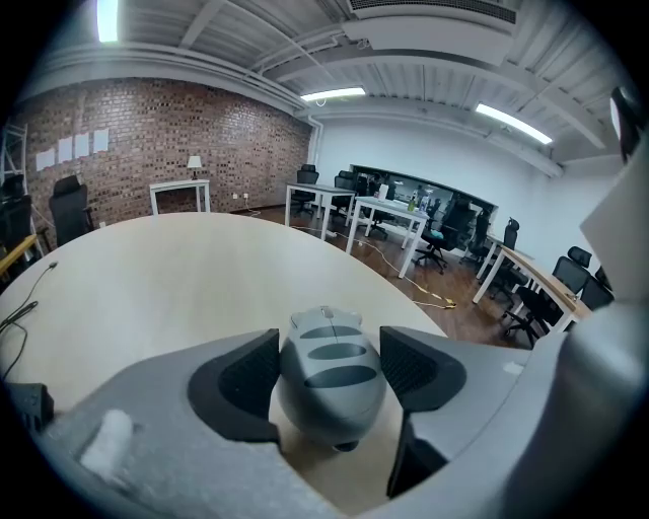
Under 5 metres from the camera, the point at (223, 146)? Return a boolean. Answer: True
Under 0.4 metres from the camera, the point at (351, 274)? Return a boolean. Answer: True
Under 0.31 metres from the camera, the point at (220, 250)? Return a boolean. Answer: True
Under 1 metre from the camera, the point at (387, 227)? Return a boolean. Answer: False
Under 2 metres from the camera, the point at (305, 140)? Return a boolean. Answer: False
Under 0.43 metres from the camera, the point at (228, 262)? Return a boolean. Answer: True
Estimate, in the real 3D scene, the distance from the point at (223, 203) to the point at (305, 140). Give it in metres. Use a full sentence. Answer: The straight-line distance between the point at (223, 203) and the point at (305, 140) is 2.81 metres.
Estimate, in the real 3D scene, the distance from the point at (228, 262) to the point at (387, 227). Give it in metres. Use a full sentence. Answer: From the point at (228, 262) to the point at (387, 227) it is 3.88 metres.
